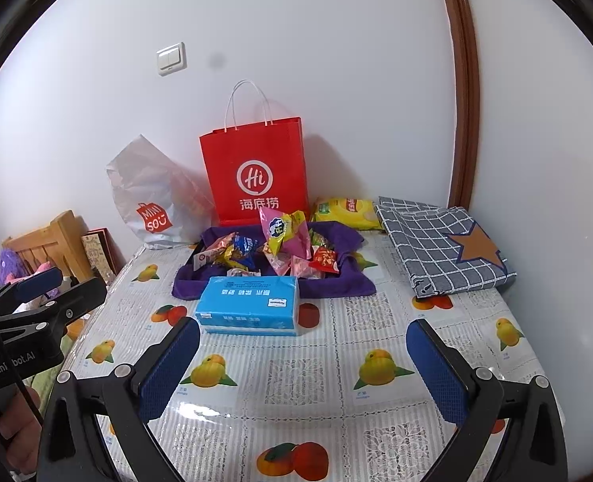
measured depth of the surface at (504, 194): 42.1 centimeters
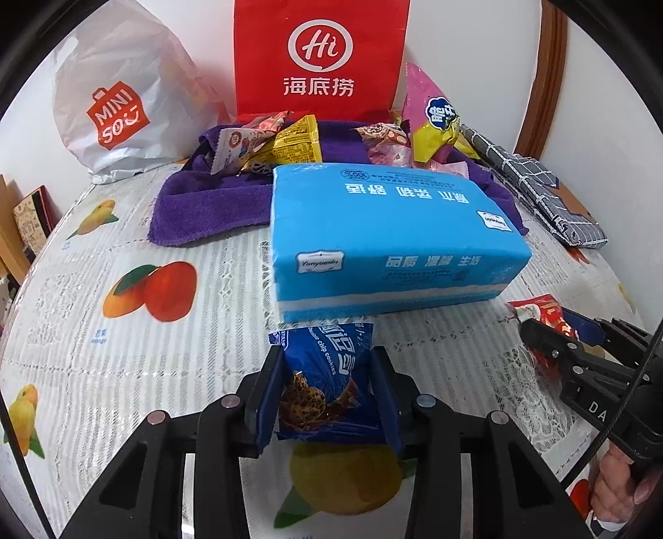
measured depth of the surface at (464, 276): 12.8 centimeters
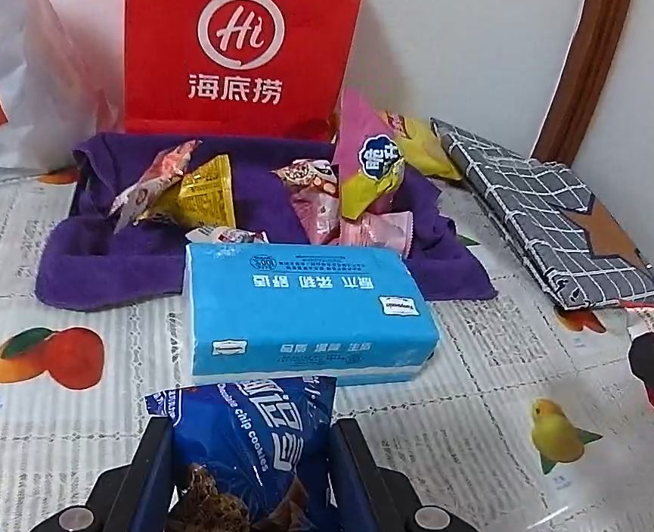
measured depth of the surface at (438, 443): 29.2 centimeters
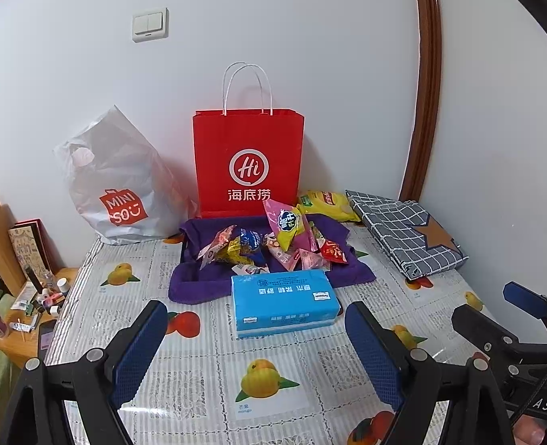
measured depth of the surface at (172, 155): 58.0 centimeters
